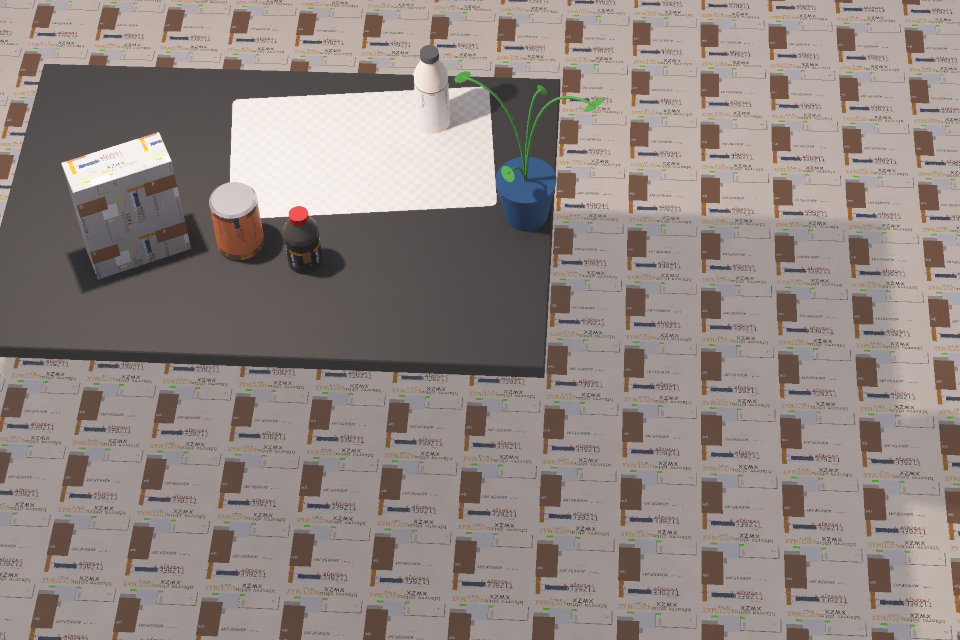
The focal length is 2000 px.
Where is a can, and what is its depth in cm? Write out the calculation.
Position in the image: (236, 220)
Edges: (229, 182), (244, 259)
Span in the image = √((244 - 229)² + (259 - 182)²) = 78 px
Real span ≈ 12.6 cm
Distance = focal length · real span / span in the image = 2000 · 12.6 / 78 = 323.1 cm
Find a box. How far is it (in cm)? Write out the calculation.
Position in the image: (127, 205)
Edges: (78, 221), (177, 190)
Span in the image = √((177 - 78)² + (221 - 190)²) = 104 px
Real span ≈ 15.6 cm
Distance = focal length · real span / span in the image = 2000 · 15.6 / 104 = 300.0 cm
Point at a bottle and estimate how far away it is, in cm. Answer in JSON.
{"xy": [302, 241], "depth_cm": 306.1}
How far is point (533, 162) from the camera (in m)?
3.138
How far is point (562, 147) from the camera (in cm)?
436.5
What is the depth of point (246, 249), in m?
3.123
